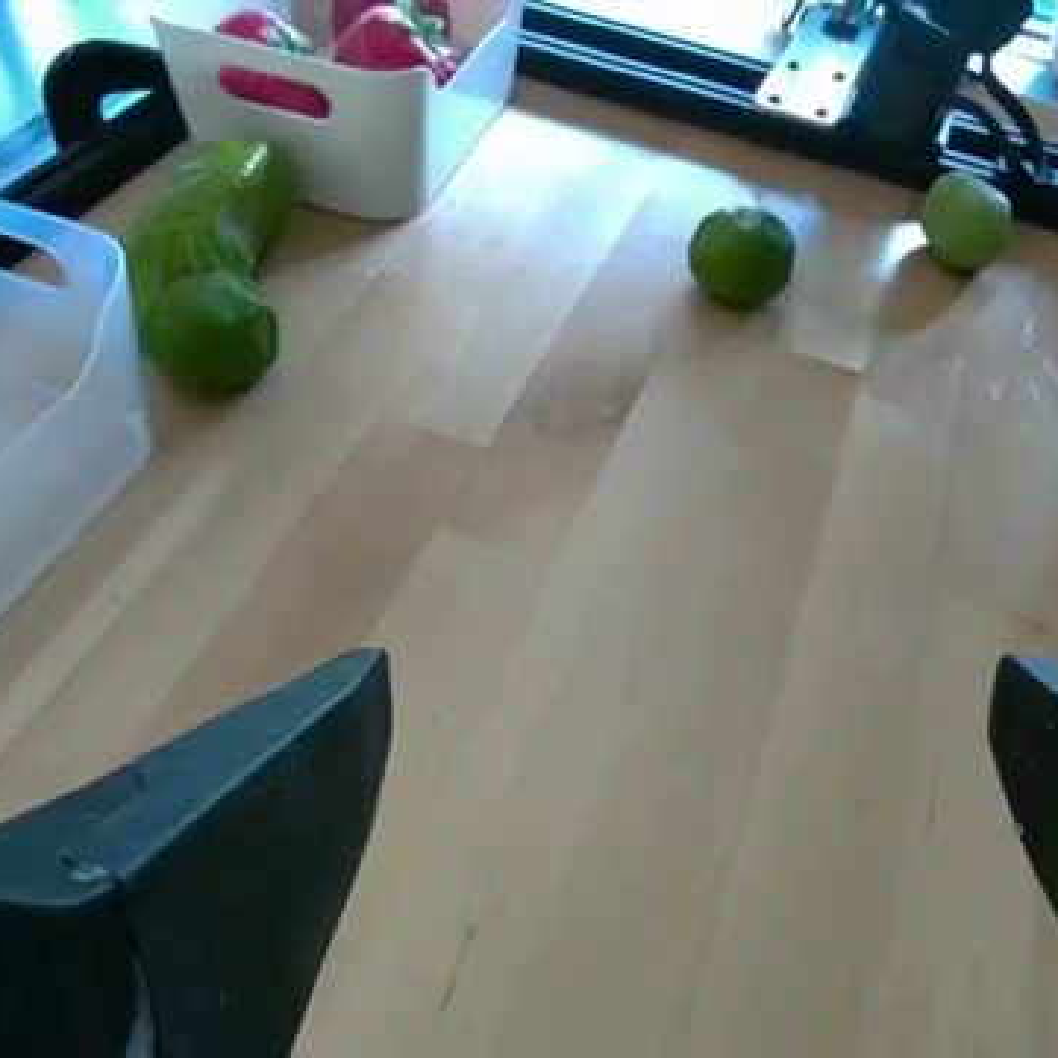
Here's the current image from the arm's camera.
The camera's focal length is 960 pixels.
**Does the right half of the photo contain more or less of the green fruit at (745, 248) than the left half?**
more

**If the left and right halves of the photo were swapped, would the green fruit at (745, 248) end up in the right half?**
no

